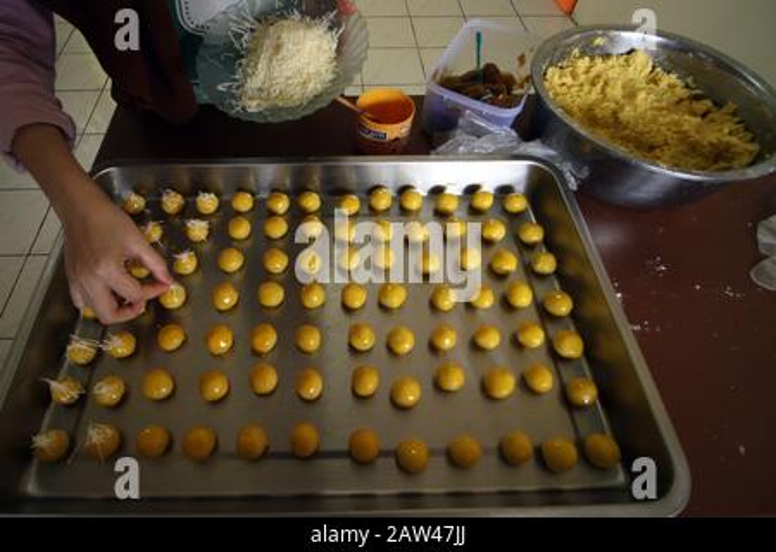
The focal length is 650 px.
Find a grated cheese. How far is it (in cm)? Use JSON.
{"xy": [287, 62], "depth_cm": 65.7}
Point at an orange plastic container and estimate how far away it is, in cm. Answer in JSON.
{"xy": [385, 121], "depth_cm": 69.0}
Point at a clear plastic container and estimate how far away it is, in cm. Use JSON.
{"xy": [464, 61], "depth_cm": 77.7}
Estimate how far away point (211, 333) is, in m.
0.618
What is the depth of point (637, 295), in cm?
62.4
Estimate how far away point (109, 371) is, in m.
0.604
